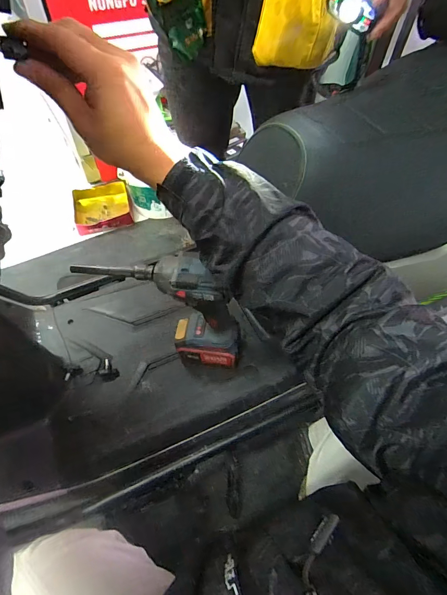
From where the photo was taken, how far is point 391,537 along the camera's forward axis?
20.1 centimetres

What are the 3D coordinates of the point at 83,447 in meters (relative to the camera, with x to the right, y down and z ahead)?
(-0.240, 0.256, 0.567)

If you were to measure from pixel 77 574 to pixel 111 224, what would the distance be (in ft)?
4.022

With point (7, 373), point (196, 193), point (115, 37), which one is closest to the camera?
point (196, 193)

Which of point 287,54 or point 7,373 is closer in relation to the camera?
point 7,373

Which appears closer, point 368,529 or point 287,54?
point 368,529

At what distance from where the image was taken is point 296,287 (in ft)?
1.070

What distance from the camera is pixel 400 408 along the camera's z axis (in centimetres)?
24.3

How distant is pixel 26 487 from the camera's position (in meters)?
0.498

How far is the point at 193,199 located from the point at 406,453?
26.9 centimetres

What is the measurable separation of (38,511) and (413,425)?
21.13 inches

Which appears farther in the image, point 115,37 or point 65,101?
point 115,37

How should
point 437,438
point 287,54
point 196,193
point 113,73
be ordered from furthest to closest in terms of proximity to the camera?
point 287,54 → point 196,193 → point 113,73 → point 437,438

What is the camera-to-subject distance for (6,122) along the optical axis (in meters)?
1.330

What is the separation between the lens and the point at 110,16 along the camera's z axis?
1100mm

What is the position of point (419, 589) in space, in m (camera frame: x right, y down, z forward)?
(0.102, 0.152, 0.173)

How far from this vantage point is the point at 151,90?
4.124ft

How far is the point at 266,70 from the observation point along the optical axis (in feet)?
2.110

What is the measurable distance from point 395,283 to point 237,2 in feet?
1.876

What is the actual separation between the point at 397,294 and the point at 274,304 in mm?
117

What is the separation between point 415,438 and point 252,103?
2.909ft

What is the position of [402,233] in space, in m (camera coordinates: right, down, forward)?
(0.310, -0.110, 0.576)

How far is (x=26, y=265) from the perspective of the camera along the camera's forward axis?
1.294 meters
